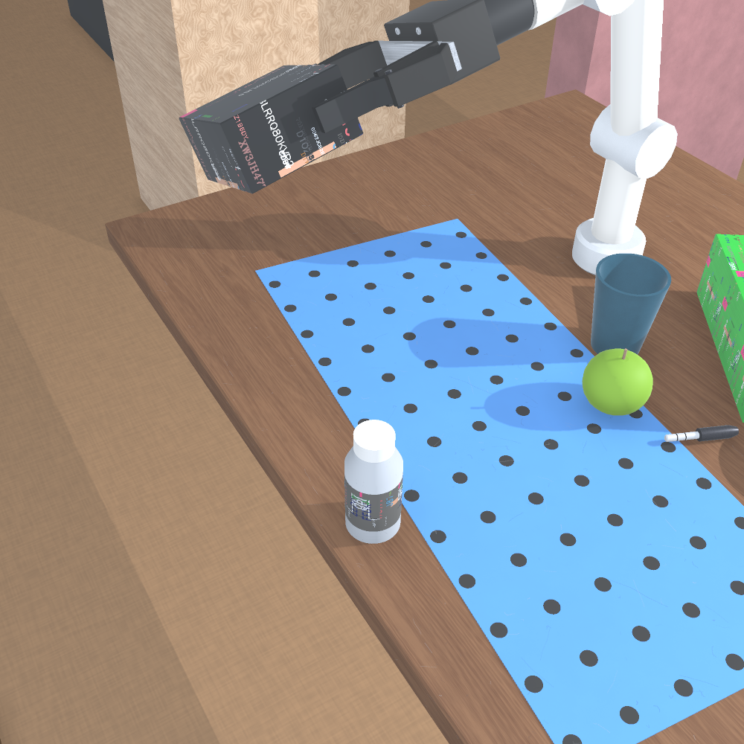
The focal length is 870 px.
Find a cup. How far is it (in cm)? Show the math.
Pixel: (625, 309)
Edges: (594, 302), (659, 306)
Size in pixels = √((659 − 594)² + (306 − 302)²) = 65 px
Real size ≈ 5.7 cm
Depth = focal length × real size / size in pixels = 870 × 5.7 / 65 = 76.3 cm
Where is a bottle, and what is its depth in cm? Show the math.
Pixel: (373, 483)
Edges: (344, 481), (402, 481)
Size in pixels = 402 − 344 = 58 px
Real size ≈ 4.2 cm
Depth = focal length × real size / size in pixels = 870 × 4.2 / 58 = 63.0 cm
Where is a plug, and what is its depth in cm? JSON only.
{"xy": [705, 434], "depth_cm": 74.4}
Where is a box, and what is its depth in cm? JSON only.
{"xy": [267, 127], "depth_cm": 56.2}
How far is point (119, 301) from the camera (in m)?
2.198
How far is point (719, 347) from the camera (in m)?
0.833
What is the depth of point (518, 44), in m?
3.438
